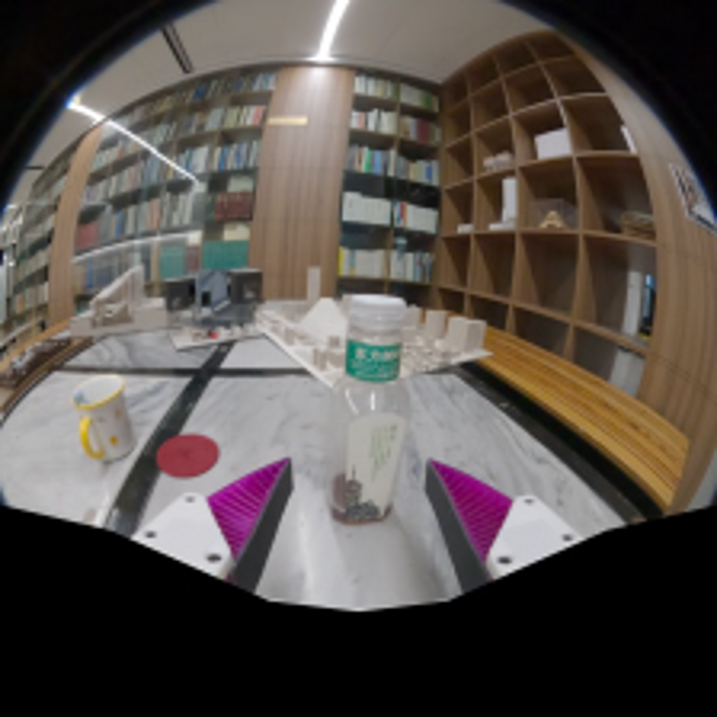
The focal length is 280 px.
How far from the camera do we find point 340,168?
6.705 feet

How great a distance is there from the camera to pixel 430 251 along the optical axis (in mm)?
2663

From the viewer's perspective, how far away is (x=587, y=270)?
1.07 meters

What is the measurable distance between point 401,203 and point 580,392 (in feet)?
7.23

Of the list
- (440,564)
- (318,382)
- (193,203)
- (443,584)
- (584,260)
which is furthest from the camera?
(193,203)

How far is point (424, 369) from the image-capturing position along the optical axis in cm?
64.6

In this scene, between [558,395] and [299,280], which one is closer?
[558,395]

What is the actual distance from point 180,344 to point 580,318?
178.1 cm

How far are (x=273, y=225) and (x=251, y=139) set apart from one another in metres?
1.04

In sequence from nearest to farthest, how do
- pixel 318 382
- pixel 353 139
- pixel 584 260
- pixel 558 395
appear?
pixel 318 382
pixel 558 395
pixel 584 260
pixel 353 139

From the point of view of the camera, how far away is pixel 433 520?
9.61 inches

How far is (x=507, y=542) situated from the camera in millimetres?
68

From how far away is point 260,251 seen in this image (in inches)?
84.20

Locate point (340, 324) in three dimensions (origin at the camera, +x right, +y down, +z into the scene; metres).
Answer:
(-0.053, -0.097, 0.824)

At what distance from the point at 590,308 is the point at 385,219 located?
6.034 ft

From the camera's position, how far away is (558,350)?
1752mm

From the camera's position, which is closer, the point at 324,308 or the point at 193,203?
the point at 324,308

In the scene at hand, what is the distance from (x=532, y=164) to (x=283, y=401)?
193.1 centimetres

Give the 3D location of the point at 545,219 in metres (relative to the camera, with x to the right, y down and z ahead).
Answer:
(1.145, -0.848, 1.260)

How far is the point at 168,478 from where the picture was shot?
0.809ft

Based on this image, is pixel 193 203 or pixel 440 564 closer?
pixel 440 564

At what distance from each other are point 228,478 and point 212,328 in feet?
2.04

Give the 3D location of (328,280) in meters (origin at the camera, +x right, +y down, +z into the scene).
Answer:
(-0.265, -0.670, 2.348)
